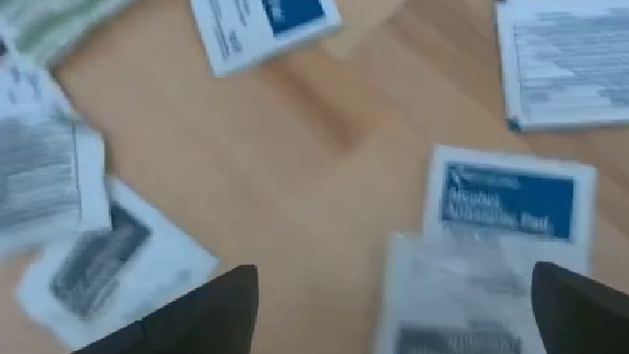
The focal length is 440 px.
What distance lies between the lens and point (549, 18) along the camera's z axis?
143mm

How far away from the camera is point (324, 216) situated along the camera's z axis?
0.14m

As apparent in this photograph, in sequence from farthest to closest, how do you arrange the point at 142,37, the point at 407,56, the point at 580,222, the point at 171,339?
1. the point at 142,37
2. the point at 407,56
3. the point at 580,222
4. the point at 171,339

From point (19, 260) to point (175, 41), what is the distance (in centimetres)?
9.5

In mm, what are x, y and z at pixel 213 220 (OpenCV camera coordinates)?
(-33, 15, 151)

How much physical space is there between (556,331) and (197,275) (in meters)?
0.11

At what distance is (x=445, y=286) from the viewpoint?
0.421 ft

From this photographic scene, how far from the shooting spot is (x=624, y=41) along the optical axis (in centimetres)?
13.6

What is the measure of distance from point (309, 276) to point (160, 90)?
88 millimetres

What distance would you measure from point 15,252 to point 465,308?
0.507ft

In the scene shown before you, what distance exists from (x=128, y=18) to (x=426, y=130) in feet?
0.40

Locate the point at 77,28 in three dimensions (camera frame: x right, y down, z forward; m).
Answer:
(-0.090, -0.057, 0.182)

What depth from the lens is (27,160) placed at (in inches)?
6.69

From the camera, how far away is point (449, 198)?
0.14 m

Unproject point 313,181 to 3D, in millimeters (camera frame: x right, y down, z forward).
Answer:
(0, 2, 147)

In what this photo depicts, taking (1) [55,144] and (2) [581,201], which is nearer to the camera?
(2) [581,201]

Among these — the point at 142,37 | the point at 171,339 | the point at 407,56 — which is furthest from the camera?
the point at 142,37

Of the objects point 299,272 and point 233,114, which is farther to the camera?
point 233,114

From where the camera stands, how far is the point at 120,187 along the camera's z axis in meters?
0.16

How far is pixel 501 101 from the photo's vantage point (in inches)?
5.52

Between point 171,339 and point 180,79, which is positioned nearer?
point 171,339

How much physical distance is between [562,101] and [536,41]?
2.3cm

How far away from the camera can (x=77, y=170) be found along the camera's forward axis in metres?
0.16
